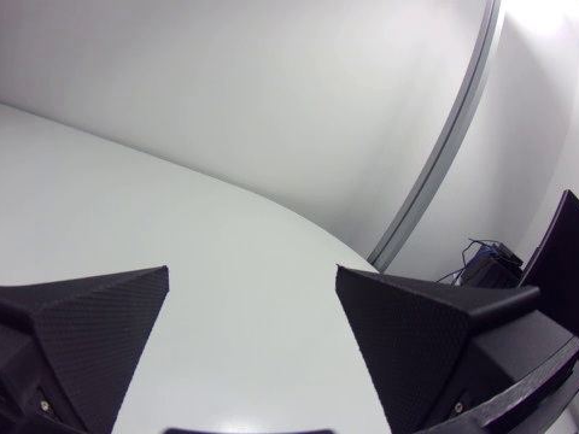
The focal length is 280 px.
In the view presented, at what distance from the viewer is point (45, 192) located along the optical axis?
355 mm

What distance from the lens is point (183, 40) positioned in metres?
0.599

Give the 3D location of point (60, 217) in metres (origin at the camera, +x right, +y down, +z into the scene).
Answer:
(-0.372, 0.007, 0.337)

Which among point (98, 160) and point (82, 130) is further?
point (82, 130)

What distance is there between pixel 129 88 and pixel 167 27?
21.1 centimetres

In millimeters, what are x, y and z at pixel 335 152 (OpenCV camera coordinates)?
(149, -201, 843)

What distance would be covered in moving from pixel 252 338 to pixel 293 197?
591mm

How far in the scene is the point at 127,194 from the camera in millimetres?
496

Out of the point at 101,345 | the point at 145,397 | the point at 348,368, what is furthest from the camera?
the point at 348,368

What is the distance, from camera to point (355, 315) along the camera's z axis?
0.334 ft

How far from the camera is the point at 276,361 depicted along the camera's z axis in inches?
13.22

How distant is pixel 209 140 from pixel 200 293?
516 mm

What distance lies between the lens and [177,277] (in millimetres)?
384

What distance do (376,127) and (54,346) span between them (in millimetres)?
910

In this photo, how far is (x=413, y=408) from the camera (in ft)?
0.195

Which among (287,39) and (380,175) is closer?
(287,39)

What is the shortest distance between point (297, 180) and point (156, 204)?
466 mm

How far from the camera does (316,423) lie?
0.877 feet

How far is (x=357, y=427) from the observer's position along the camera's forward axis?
27.9 cm

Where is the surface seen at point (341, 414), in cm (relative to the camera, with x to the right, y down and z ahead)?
(7.8, 26.2, 29.3)

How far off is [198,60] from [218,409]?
0.774 metres

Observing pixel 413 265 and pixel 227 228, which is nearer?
pixel 227 228

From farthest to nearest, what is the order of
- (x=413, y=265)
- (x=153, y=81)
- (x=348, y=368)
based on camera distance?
(x=413, y=265) → (x=153, y=81) → (x=348, y=368)
